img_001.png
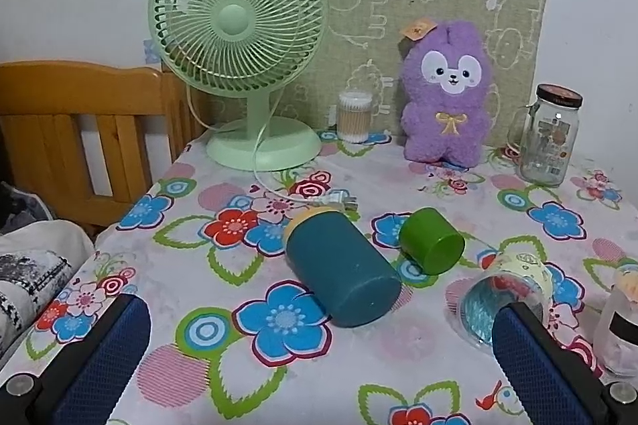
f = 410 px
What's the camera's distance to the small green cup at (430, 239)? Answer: 0.371 meters
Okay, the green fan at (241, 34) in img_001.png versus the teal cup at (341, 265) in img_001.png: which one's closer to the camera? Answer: the teal cup
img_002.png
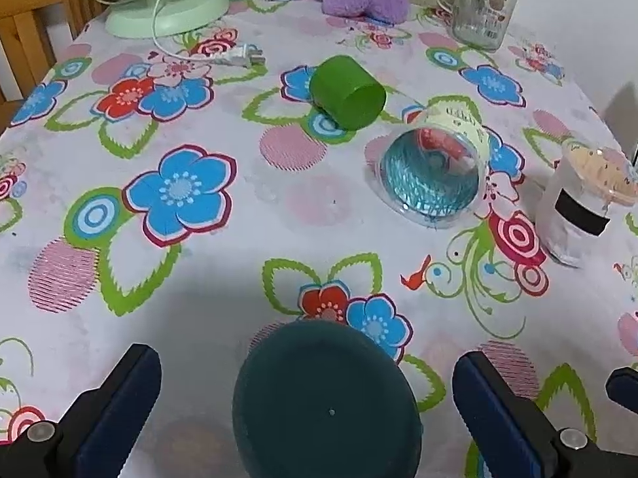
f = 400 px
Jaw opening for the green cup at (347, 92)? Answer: 0.068 meters
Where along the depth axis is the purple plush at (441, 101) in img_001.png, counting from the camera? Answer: 0.568 meters
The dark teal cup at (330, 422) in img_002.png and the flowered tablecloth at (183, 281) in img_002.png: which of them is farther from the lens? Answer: the flowered tablecloth
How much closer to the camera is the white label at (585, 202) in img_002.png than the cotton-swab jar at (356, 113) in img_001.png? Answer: 0.418 meters
